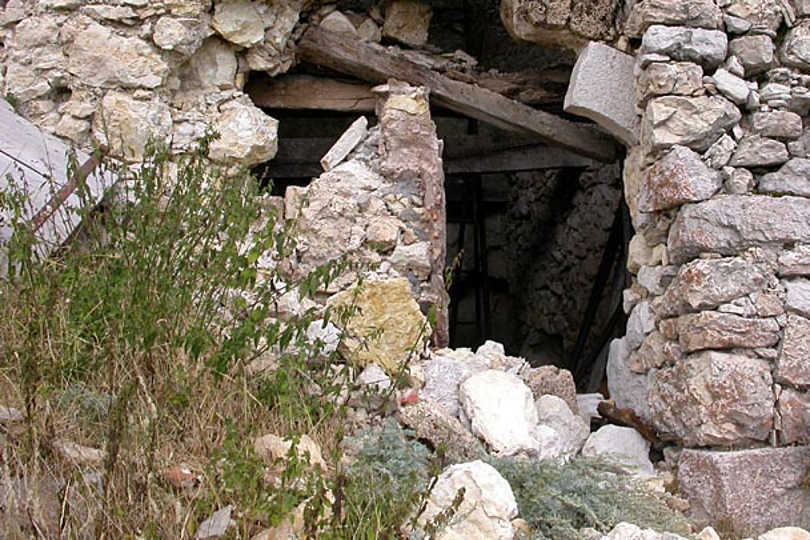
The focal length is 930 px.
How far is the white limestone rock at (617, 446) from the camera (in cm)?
407.4
